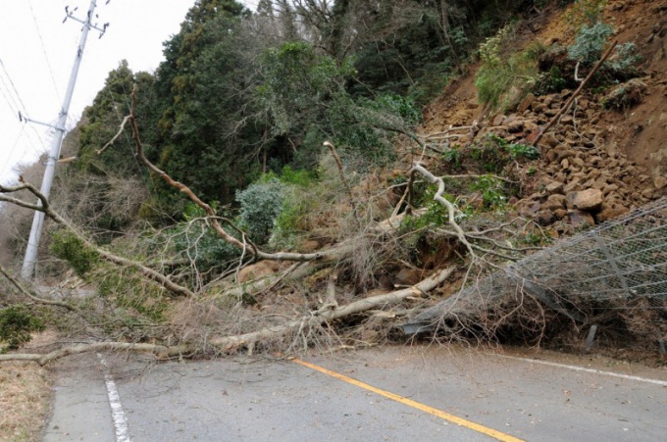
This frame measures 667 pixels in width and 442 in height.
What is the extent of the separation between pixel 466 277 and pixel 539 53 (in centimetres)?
826

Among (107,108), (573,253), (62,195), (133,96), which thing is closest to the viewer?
(573,253)

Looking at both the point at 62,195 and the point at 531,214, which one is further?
the point at 62,195

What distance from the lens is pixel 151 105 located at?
2458 centimetres

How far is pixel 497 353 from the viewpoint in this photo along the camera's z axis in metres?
6.49

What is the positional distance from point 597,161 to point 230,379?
740 centimetres

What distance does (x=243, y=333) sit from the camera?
7.48 m

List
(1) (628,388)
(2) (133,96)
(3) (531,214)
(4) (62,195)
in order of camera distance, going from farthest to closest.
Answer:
(4) (62,195) > (3) (531,214) > (2) (133,96) > (1) (628,388)

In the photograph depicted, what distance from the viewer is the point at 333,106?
1247 centimetres

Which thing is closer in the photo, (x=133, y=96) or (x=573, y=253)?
(x=573, y=253)

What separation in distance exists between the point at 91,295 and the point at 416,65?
15006mm

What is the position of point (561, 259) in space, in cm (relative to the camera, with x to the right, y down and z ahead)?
(267, 45, 582)

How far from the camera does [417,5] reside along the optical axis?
17.9m

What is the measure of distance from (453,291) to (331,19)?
1498cm

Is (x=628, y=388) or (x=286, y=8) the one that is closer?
(x=628, y=388)

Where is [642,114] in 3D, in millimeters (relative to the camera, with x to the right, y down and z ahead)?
(5736, -1982, 9211)

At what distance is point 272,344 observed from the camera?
7.34 m

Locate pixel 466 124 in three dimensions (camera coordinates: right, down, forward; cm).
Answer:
(374, -271, 1400)

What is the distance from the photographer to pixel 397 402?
4812 mm

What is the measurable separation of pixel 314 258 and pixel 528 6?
1251 centimetres

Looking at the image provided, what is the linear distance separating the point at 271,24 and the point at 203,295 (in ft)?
52.1

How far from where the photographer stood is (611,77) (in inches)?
415

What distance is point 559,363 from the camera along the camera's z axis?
5816mm
